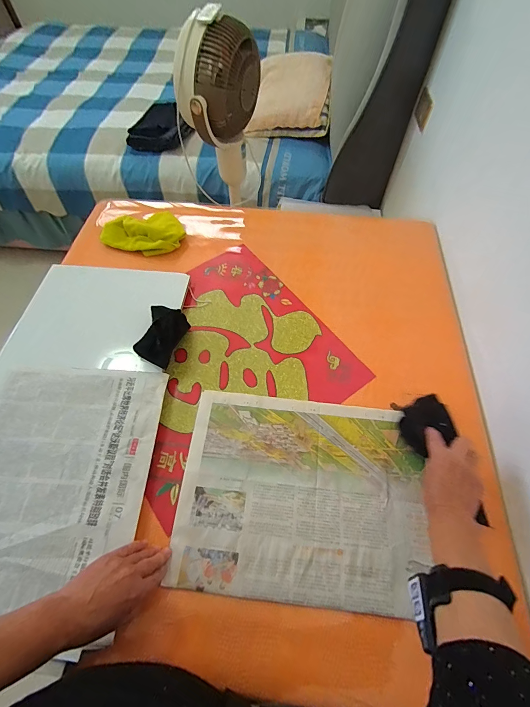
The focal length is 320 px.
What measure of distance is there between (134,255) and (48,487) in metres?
0.494

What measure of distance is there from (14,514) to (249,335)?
1.436 feet

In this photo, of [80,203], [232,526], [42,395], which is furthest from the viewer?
[80,203]

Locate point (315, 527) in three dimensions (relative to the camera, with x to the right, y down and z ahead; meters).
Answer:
(0.070, 0.244, 0.446)

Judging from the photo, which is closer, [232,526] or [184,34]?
[232,526]

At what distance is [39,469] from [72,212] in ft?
4.655

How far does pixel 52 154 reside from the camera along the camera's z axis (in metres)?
1.361

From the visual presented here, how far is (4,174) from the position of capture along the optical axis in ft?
4.450

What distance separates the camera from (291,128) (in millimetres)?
1308

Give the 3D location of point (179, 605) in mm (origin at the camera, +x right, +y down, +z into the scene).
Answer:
(-108, 318, 403)

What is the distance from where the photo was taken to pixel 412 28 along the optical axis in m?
0.814

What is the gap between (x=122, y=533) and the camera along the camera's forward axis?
1.379 feet

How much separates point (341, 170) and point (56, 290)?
1025mm

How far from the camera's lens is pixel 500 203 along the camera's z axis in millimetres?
760

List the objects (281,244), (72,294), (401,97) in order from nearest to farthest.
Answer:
(72,294) < (281,244) < (401,97)

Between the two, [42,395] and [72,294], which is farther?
[72,294]

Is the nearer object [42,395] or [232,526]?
[232,526]

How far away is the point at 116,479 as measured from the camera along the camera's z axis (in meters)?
0.462

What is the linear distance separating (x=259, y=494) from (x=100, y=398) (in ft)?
0.983

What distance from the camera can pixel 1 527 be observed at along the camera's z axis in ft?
1.409

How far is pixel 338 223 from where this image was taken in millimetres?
800

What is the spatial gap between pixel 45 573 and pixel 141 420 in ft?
0.709

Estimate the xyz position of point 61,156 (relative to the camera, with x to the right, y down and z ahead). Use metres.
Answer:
(-0.878, -0.848, 1.376)
